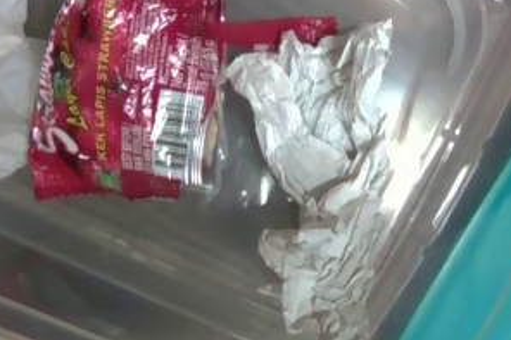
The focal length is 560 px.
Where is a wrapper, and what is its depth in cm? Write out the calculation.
Pixel: (137, 66)
Endpoints: (68, 1), (213, 126)
Apparent span = sqrt((213 - 68)**2 + (126 - 1)**2) = 191 px
Physical span ~ 6.4 cm
Depth = focal length * physical span / apparent span = 560 * 6.4 / 191 = 18.8 cm
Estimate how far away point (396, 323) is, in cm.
25.0
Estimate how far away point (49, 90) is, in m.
0.185
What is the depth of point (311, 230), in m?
0.198
